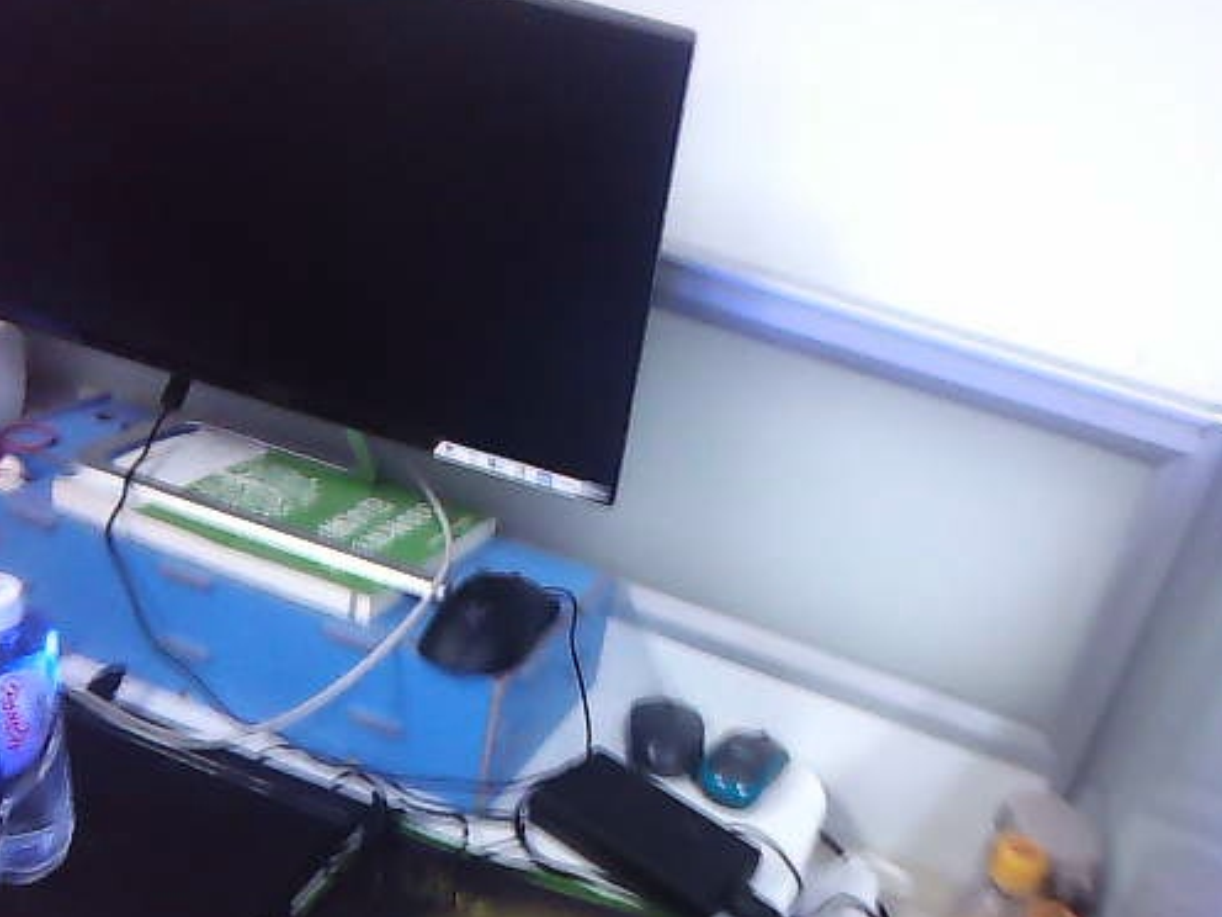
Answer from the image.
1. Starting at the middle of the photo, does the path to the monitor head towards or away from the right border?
away from
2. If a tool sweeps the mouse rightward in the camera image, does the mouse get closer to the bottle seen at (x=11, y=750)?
no
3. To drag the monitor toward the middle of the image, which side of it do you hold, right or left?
right
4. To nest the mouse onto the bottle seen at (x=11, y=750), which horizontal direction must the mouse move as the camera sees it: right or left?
left
